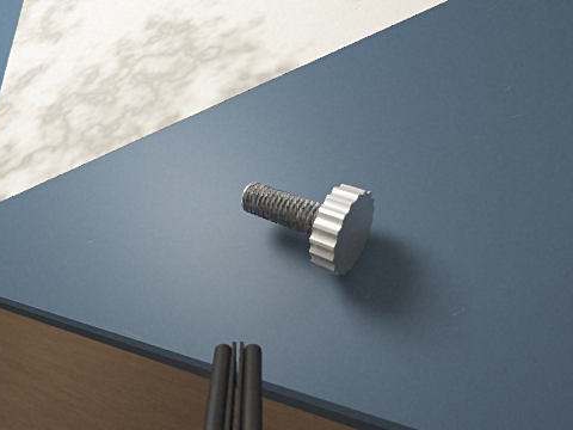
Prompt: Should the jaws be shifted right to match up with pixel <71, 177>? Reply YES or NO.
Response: NO.

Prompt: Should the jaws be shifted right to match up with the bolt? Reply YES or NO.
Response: YES.

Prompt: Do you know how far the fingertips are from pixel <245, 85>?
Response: About 15.7 cm.

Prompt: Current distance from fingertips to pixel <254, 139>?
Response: About 11.6 cm.

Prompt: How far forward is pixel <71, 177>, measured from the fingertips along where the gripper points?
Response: About 13.2 cm.

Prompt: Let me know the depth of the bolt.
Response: About 12.2 cm.

